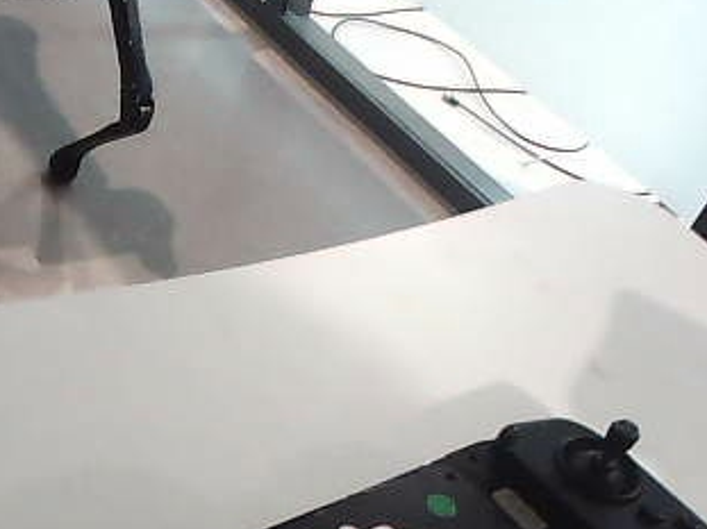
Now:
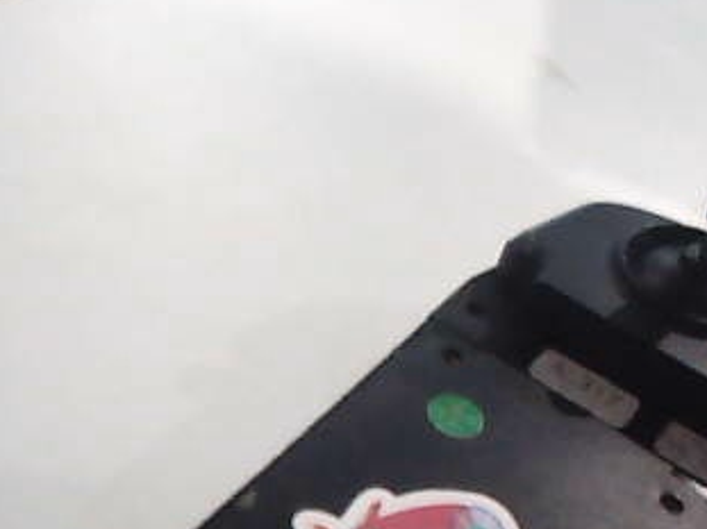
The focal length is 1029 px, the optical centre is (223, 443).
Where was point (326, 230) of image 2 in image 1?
[412, 412]
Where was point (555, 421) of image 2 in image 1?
[494, 521]
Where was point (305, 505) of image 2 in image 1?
[348, 523]
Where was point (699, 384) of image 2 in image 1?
[577, 522]
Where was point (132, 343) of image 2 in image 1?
[284, 441]
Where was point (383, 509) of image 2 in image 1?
out of view
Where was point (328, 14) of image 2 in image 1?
[454, 296]
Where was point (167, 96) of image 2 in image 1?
[341, 321]
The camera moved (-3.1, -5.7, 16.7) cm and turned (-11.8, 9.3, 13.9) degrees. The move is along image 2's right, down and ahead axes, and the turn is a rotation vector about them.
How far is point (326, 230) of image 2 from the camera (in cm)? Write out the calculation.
In image 1: (412, 412)
Lens distortion: small
Without the rotation = (412, 412) rotated by (11.8, -9.3, -13.9) degrees = (208, 174)
Parallax in x = 208 - 326 = -118 px
Pixels from centre = 208 - 223 = -15 px
Depth = (focal length * move right - pixels from centre * move ahead) / parallax = (1029 * (-3.1) - (-15) * 16.7) / (-118) = (-3189.9 - (-250.5)) / (-118) = -2939.4 / (-118) = 24.9 cm
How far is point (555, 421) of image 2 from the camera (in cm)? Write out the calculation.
In image 1: (494, 521)
Lens distortion: small
Without the rotation = (494, 521) rotated by (11.8, -9.3, -13.9) degrees = (309, 264)
Parallax in x = 309 - 555 = -246 px
Pixels from centre = 309 - 223 = 86 px
Depth = (focal length * move right - pixels from centre * move ahead) / parallax = (1029 * (-3.1) - 86 * 16.7) / (-246) = (-3189.9 - 1436.2) / (-246) = -4626.1 / (-246) = 18.8 cm
